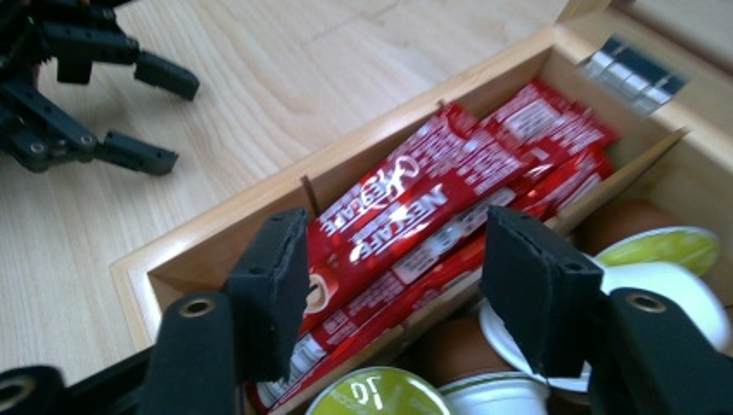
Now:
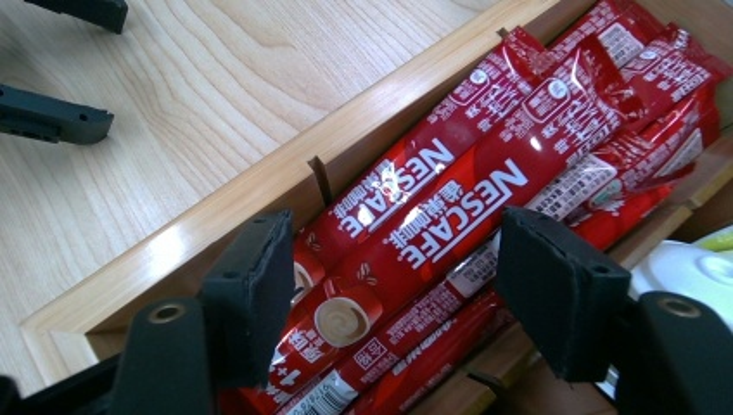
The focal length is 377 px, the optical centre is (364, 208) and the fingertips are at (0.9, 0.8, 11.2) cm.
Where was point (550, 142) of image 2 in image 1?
[464, 177]
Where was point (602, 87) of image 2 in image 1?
[508, 141]
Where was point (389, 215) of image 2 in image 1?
[354, 221]
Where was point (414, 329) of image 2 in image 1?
[367, 305]
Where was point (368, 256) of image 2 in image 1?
[335, 248]
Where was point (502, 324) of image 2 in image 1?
[428, 300]
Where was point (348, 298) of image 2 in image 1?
[318, 275]
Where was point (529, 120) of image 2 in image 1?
[451, 162]
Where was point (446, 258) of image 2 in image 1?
[386, 253]
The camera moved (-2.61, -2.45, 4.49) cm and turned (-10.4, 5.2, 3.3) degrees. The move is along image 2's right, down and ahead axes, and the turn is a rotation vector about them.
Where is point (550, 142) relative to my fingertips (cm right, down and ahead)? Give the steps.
Match in image 1: (464, 177)
Lens distortion: small
With the camera's turn undone = (464, 177) rotated by (10.4, -5.2, -3.3) degrees = (427, 103)
Parallax in x = 427 − 550 = -123 px
Pixels from centre = 427 − 364 = 63 px
Depth = (focal length × move right − pixels from centre × move ahead) ÷ parallax = (377 × (-2.61) − 63 × 4.49) ÷ (-123) = (-983.97 − 282.87) ÷ (-123) = -1266.84 ÷ (-123) = 10.3 cm
Right of the camera = (x − centre x) × depth ÷ focal length = (550 − 364) × 10.3 ÷ 377 = 5.1 cm
Down from the camera = (y − centre y) × depth ÷ focal length = (142 − 208) × 10.3 ÷ 377 = -1.8 cm
Offset = (right, down, depth) − fingertips = (5.1, -1.8, 10.3) − (0.9, 0.8, 11.2) = (4.2, -2.6, -0.9) cm
Is that point where the fingertips would close? no
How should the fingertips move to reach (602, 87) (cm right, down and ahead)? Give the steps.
Match in image 1: (508, 141)
Lens distortion: small
With the camera's turn undone = (508, 141) rotated by (10.4, -5.2, -3.3) degrees = (470, 63)
Parallax in x = 470 − 602 = -132 px
Pixels from centre = 470 − 364 = 106 px
Depth = (focal length × move right − pixels from centre × move ahead) ÷ parallax = (377 × (-2.61) − 106 × 4.49) ÷ (-132) = (-983.97 − 475.94) ÷ (-132) = -1459.91 ÷ (-132) = 11.1 cm
Right of the camera = (x − centre x) × depth ÷ focal length = (602 − 364) × 11.1 ÷ 377 = 7.0 cm
Down from the camera = (y − centre y) × depth ÷ focal length = (87 − 208) × 11.1 ÷ 377 = -3.6 cm
Offset = (right, down, depth) − fingertips = (7.0, -3.6, 11.1) − (0.9, 0.8, 11.2) = (6.1, -4.4, -0.1) cm
Is that point where the fingertips would close? no
